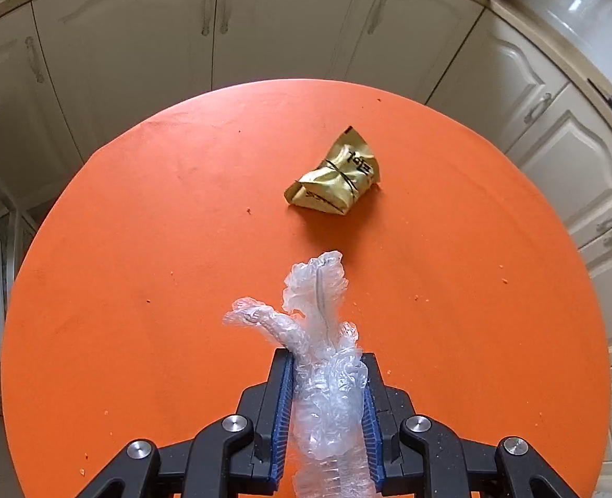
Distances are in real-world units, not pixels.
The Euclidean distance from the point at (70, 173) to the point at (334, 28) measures 34.6 inches.
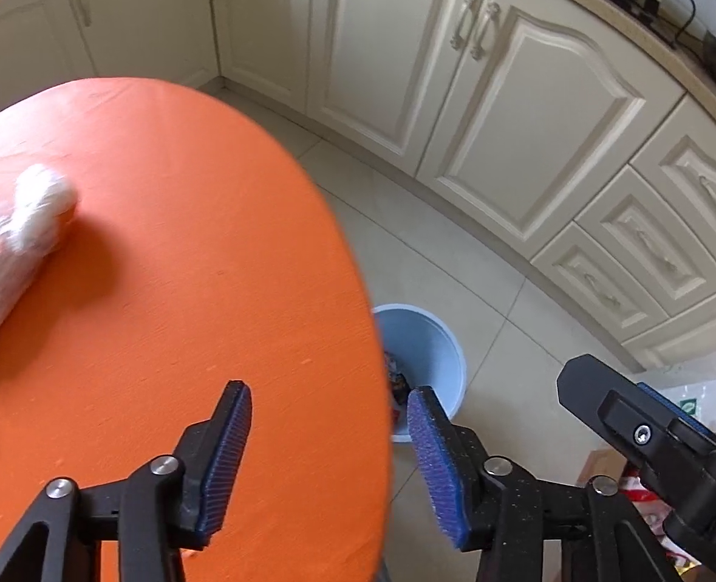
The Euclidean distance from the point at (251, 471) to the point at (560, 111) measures 30.3 inches.
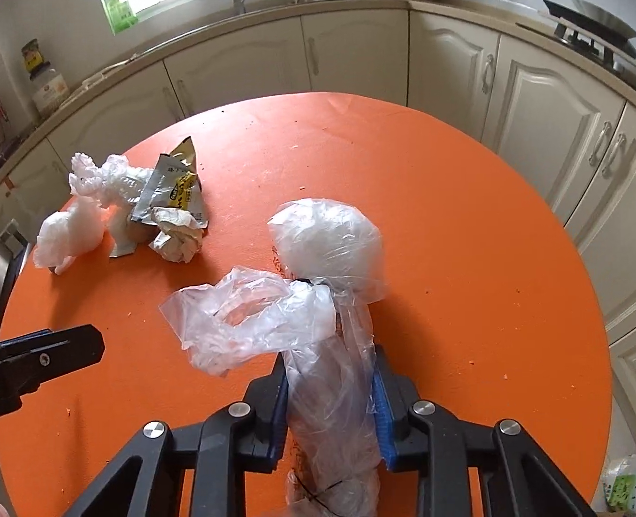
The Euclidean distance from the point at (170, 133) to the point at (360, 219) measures 12.6 inches.
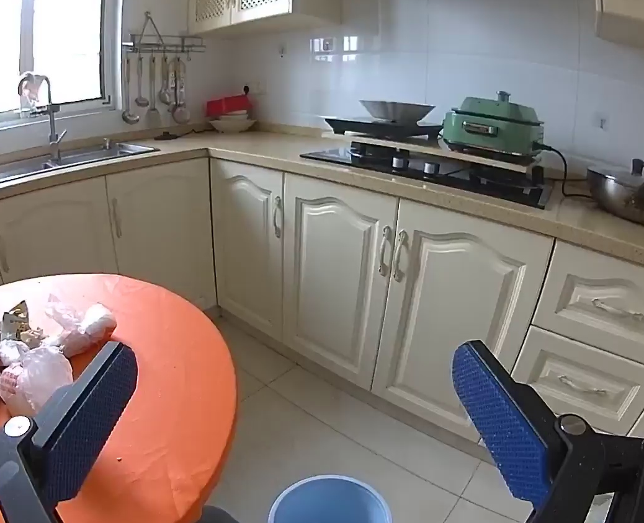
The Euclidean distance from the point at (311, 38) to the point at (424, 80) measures 23.1 inches.
